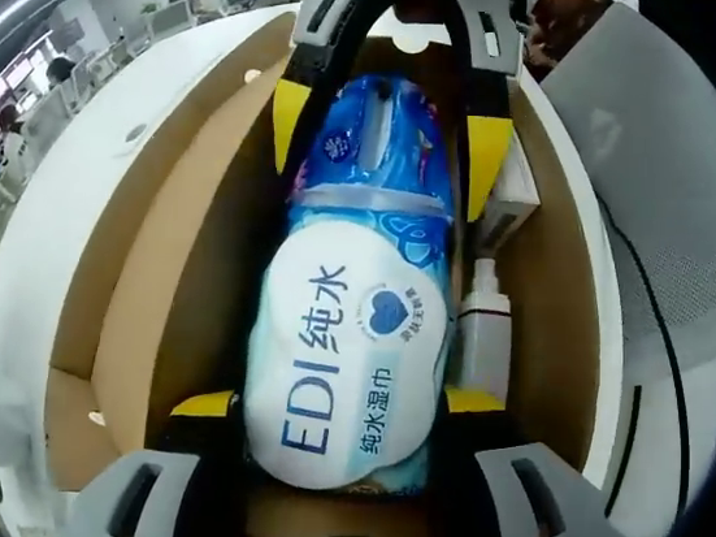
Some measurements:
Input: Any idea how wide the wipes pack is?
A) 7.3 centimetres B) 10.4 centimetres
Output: A) 7.3 centimetres
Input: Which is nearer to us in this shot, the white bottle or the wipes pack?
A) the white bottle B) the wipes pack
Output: B) the wipes pack
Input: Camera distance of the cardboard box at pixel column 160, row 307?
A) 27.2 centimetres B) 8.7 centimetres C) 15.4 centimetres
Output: B) 8.7 centimetres
